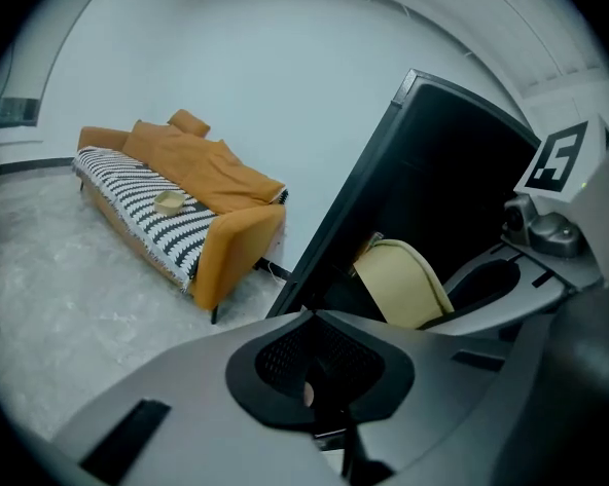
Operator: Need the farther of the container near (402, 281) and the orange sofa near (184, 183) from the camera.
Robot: The orange sofa sits farther back.
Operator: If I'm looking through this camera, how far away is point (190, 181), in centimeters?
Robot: I'd estimate 74.8 centimeters.
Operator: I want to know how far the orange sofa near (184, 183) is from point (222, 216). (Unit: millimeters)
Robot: Roughly 642 millimeters.
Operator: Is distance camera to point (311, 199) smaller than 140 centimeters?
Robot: Yep
